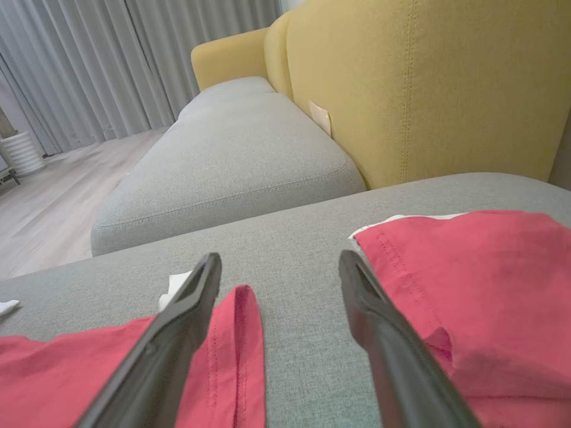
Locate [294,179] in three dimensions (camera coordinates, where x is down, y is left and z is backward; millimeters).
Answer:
(-62, -15, -547)

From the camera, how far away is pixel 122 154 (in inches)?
102.55

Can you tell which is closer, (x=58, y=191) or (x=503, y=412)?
(x=503, y=412)

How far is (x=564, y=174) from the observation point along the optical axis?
0.509 metres

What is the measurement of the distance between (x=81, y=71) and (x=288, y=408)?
4.069 m

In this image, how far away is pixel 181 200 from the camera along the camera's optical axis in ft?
1.790

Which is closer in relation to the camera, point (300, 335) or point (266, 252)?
point (300, 335)

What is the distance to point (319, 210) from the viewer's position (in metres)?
0.365

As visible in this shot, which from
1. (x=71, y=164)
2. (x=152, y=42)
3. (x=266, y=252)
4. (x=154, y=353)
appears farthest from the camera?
(x=152, y=42)

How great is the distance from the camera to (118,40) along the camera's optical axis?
3.072 meters

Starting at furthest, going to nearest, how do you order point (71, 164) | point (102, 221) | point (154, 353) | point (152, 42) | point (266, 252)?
point (152, 42) > point (71, 164) > point (102, 221) > point (266, 252) > point (154, 353)

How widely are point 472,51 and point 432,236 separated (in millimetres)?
348

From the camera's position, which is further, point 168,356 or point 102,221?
point 102,221

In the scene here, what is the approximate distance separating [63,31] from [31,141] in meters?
1.189

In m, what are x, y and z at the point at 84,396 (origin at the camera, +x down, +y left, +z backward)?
(0.114, 0.126, -0.166)

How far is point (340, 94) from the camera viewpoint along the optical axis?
2.225 ft

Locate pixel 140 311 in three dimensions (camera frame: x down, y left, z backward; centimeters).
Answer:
(8.2, 12.1, -23.4)

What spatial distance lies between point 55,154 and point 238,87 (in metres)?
2.845

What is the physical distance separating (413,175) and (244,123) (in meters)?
0.547

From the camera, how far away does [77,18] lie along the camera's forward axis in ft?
9.622

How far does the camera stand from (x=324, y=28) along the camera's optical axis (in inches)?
28.80

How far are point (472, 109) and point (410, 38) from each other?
5.38 inches

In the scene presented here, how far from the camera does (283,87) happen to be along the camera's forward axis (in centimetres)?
155.4
